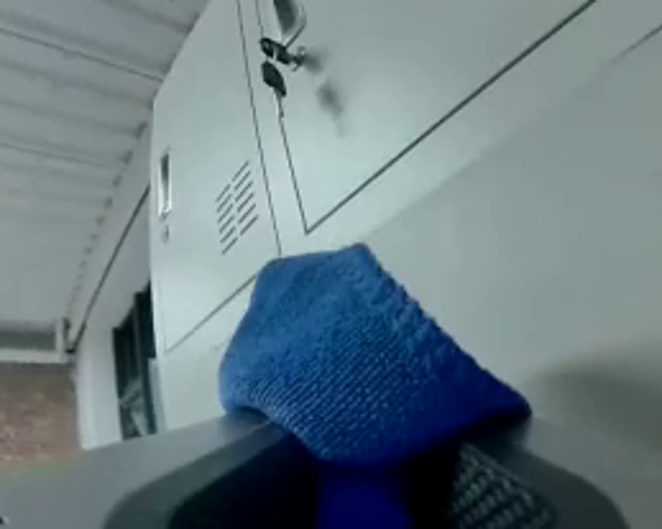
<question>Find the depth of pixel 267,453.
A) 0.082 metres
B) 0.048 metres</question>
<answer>A) 0.082 metres</answer>
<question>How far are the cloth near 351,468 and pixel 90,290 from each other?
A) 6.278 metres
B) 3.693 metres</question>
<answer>B) 3.693 metres</answer>
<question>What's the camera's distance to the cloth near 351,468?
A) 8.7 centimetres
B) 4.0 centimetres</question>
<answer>A) 8.7 centimetres</answer>
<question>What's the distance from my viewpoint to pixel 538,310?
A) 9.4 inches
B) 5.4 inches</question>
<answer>B) 5.4 inches</answer>
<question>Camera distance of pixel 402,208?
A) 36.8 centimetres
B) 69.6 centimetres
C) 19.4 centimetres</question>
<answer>C) 19.4 centimetres</answer>
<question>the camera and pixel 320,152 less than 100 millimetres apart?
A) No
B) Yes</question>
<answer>A) No</answer>
